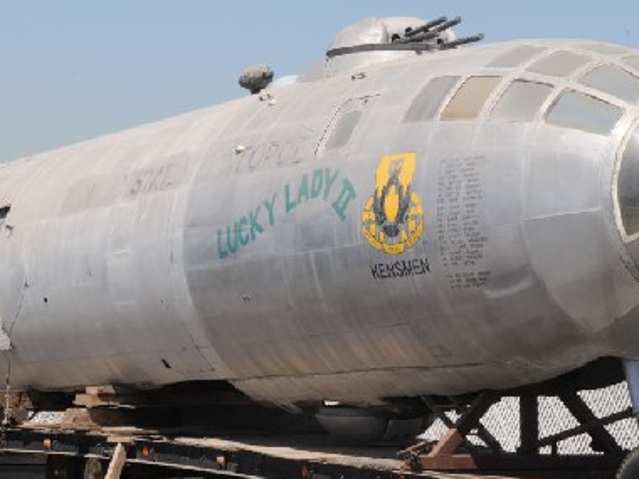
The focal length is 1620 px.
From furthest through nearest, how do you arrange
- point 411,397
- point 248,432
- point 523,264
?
point 248,432 > point 411,397 > point 523,264

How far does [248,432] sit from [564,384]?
15.9ft

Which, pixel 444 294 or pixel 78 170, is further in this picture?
pixel 78 170

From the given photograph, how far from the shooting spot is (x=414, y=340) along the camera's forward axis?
44.9ft

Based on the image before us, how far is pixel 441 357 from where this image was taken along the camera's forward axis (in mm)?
13679

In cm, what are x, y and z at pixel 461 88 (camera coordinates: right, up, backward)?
(121, 128, -1376)

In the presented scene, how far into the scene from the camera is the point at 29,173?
20.7 metres

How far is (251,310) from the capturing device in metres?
15.2

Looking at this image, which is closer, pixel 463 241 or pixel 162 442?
pixel 463 241

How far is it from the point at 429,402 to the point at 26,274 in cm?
617

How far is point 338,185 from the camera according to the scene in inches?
556

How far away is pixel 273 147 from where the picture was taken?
50.4ft

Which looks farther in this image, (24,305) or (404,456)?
(24,305)

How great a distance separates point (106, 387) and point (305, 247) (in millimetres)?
5067

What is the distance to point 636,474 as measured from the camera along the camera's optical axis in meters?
11.9

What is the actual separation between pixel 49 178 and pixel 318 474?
6.86 metres

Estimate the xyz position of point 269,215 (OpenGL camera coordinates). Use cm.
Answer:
(-45, 22, -1485)

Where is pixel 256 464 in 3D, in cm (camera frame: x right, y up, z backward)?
(-61, -217, -1558)

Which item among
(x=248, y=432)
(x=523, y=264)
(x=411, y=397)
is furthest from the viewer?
(x=248, y=432)

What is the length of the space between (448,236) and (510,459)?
2.13m

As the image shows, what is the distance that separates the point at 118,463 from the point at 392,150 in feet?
19.0

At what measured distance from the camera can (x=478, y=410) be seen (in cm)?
1399

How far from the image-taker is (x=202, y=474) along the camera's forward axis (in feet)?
56.2
